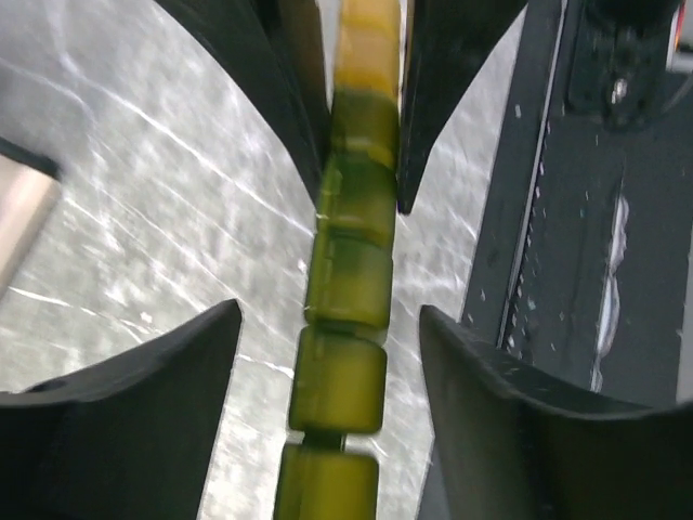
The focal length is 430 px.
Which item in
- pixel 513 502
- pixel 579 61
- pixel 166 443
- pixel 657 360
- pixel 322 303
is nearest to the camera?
pixel 513 502

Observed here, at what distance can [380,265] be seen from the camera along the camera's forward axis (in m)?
0.13

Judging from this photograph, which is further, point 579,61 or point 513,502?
point 579,61

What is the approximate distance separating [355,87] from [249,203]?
24.1cm

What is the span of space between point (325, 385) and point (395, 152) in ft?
0.26

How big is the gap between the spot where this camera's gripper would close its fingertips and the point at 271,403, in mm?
213

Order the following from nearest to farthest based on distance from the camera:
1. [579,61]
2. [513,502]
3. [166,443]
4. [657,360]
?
1. [513,502]
2. [166,443]
3. [657,360]
4. [579,61]

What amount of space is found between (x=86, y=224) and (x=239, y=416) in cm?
22.7

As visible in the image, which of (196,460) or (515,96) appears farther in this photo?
(515,96)

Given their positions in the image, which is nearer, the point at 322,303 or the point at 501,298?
the point at 322,303

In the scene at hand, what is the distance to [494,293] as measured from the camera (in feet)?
1.11

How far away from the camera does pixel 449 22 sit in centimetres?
8.2

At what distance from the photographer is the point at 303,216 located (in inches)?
14.24

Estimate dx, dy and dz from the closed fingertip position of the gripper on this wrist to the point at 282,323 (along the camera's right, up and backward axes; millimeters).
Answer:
(-45, -32, -196)

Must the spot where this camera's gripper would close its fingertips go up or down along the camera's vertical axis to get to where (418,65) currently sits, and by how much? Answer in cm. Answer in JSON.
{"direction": "up", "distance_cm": 6.2}

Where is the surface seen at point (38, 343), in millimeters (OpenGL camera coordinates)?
(-270, -72, -369)

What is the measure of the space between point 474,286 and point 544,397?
27.7 centimetres

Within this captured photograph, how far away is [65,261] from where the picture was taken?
383 mm

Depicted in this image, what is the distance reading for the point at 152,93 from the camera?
409mm

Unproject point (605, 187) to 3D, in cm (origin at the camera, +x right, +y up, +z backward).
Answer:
(20.6, 5.9, -33.1)

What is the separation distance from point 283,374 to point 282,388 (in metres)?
0.01

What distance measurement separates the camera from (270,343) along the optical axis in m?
0.34

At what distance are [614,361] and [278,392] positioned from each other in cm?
25.1

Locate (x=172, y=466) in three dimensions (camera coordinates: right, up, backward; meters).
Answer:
(-0.039, -0.046, -0.094)

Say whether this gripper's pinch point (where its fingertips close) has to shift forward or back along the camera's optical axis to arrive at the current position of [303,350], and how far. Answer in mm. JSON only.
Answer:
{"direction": "back", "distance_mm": 32}

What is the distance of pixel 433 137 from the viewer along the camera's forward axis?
0.381 ft

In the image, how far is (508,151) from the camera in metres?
0.35
